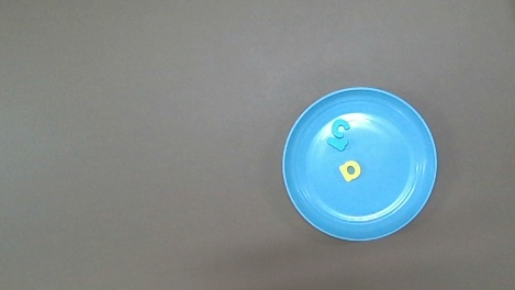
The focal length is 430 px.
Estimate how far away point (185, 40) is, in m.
0.561
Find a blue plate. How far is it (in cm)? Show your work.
Location: (359, 156)
Edge pixels: (282, 164), (436, 164)
Apparent size = 436 - 282 = 154 px
True size ≈ 19.8 cm
Depth = focal length × true size / apparent size = 430 × 19.8 / 154 = 55.3 cm
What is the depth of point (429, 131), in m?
0.533
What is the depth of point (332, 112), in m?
0.555
